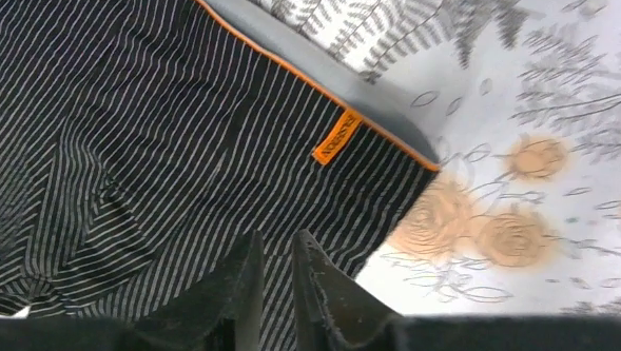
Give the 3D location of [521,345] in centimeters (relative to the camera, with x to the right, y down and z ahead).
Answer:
(1.5, 1.2, 3.3)

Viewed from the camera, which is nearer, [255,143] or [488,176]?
[488,176]

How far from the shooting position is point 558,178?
208mm

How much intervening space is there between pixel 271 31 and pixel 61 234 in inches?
7.71

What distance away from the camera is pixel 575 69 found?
0.196 metres

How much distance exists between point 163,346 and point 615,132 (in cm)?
21.3

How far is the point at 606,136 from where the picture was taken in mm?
199

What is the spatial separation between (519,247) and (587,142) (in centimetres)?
5.5

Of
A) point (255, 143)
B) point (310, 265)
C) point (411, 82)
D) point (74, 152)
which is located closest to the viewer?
point (310, 265)

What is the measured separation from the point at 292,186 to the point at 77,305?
0.560ft

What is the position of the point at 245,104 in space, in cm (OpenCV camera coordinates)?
(-3.4, -3.7, 23.6)

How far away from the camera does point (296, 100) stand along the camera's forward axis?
0.750 ft

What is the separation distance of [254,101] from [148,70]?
2.70 inches

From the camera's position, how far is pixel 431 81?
0.213m

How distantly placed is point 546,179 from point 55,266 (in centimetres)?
29.4

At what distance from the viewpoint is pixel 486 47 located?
0.668 ft

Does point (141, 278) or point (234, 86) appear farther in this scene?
point (141, 278)

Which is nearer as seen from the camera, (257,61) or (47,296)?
(257,61)

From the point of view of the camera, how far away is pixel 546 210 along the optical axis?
8.36 inches

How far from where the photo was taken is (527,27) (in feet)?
0.648

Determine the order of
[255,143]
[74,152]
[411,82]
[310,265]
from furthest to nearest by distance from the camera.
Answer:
1. [74,152]
2. [255,143]
3. [411,82]
4. [310,265]

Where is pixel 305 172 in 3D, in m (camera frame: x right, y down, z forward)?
(-0.003, -0.002, 0.235)

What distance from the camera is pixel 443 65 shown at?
21.0cm
